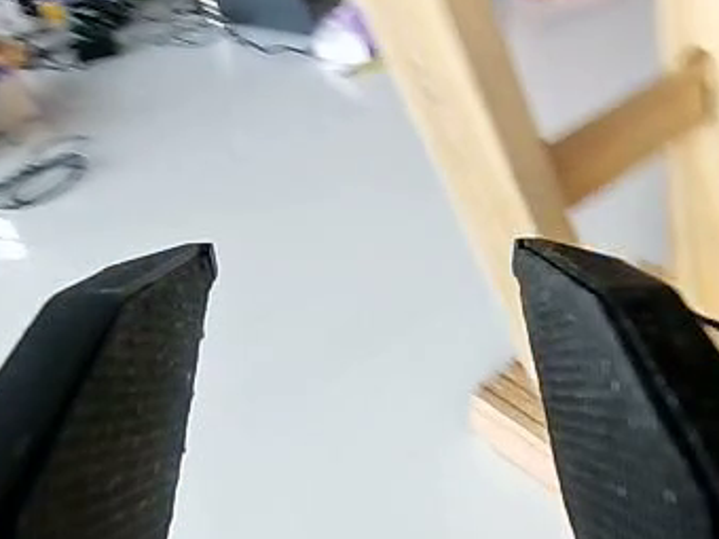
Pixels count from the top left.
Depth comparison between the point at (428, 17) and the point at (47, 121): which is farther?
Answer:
point at (47, 121)
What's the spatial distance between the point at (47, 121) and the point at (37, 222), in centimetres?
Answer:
32.4
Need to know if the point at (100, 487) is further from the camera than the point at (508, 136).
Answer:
Nope
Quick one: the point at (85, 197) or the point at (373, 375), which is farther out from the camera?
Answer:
point at (85, 197)
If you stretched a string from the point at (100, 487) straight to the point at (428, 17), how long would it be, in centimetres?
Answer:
14.1
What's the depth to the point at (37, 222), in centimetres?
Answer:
58.2
